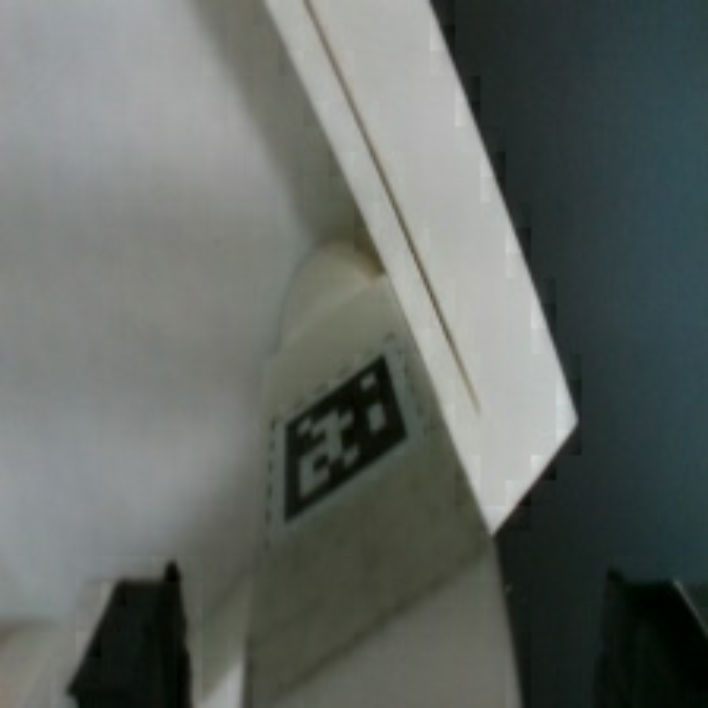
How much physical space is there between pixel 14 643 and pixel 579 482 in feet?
0.61

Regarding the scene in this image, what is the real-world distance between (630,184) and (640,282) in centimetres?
2.0

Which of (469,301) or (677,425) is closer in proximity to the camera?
(469,301)

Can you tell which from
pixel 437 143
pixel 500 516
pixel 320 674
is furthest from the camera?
pixel 500 516

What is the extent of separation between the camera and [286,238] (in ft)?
0.47

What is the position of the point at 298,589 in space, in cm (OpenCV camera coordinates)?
(-0.8, 1.8, 6.7)

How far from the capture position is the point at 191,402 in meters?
0.15

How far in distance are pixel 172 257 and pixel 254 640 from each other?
9.2 cm

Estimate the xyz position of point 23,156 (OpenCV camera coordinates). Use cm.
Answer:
(-8.7, -2.8, 13.0)

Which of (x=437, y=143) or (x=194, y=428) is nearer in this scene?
(x=437, y=143)

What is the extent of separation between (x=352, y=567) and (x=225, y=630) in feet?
0.32

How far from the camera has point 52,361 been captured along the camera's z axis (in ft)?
0.46

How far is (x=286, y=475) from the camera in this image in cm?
8.5

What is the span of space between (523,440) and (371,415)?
0.223 feet

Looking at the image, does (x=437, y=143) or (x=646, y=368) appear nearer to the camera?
(x=437, y=143)

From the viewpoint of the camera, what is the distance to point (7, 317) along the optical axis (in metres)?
0.14

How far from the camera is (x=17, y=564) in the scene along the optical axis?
0.15 meters

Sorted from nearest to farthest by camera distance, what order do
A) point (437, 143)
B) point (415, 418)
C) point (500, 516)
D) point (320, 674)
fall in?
1. point (320, 674)
2. point (415, 418)
3. point (437, 143)
4. point (500, 516)

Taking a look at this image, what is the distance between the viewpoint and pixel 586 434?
6.86 inches

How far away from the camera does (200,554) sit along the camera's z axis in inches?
6.24

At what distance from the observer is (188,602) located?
161 millimetres

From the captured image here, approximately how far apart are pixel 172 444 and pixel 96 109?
5.6cm

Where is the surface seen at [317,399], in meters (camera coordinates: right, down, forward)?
(-0.008, 0.006, 0.096)
